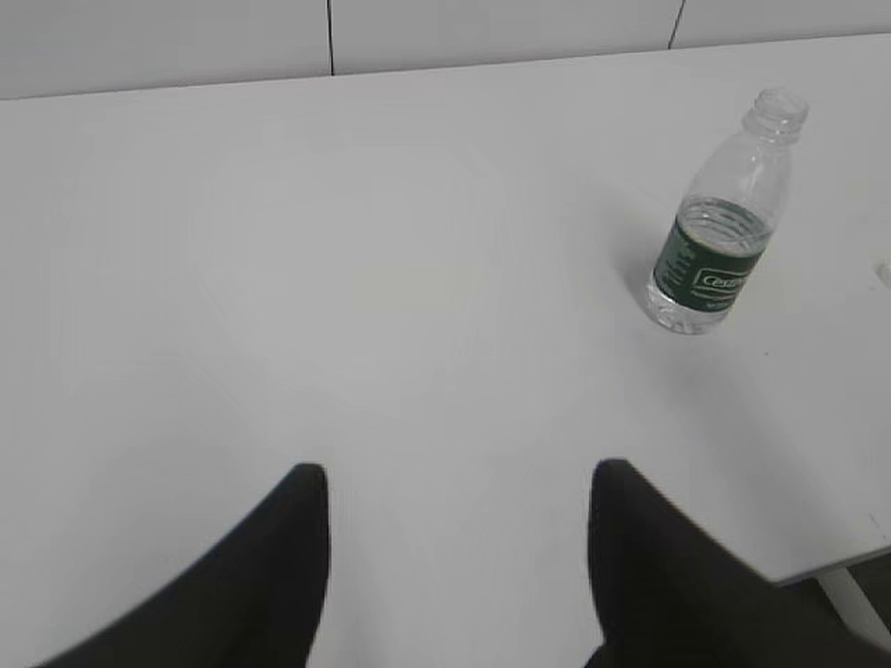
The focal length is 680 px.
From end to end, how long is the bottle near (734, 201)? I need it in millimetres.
165
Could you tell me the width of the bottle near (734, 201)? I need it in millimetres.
54
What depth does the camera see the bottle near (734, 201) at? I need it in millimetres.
404
